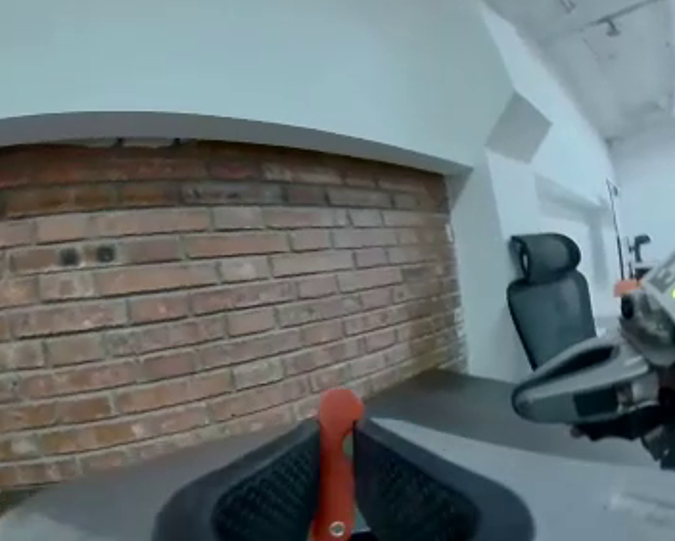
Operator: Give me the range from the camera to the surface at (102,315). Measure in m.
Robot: Depth: 0.445 metres.
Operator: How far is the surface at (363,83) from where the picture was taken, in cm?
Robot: That's 67.2 centimetres.
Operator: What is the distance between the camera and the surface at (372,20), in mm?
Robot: Maybe 726 millimetres.
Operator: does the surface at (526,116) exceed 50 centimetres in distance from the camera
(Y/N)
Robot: Y
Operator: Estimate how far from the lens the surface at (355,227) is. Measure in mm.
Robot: Close to 785 millimetres.
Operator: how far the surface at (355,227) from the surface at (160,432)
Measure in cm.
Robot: I get 67.5 centimetres.
